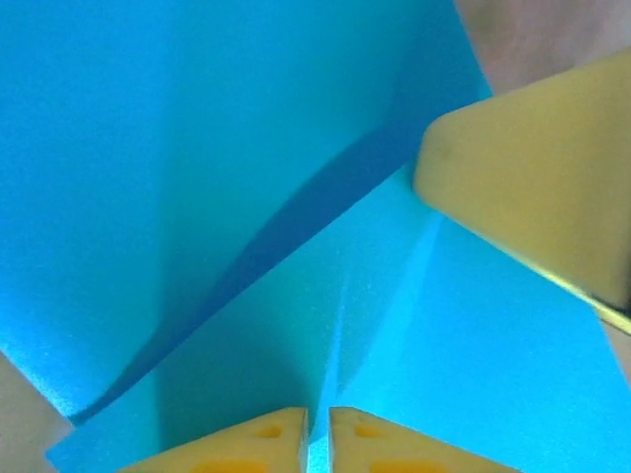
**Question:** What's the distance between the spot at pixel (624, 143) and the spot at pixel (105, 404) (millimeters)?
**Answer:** Straight line: 83 mm.

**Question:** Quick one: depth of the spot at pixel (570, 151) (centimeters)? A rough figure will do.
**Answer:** It's about 7 cm away.

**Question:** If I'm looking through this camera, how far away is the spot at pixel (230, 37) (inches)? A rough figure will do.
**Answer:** It's 3 in away.

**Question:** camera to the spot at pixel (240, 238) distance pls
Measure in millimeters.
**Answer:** Looks like 82 mm.

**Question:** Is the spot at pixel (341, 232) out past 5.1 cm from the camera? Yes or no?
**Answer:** yes

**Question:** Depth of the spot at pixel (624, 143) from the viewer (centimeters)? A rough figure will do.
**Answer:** About 6 cm.

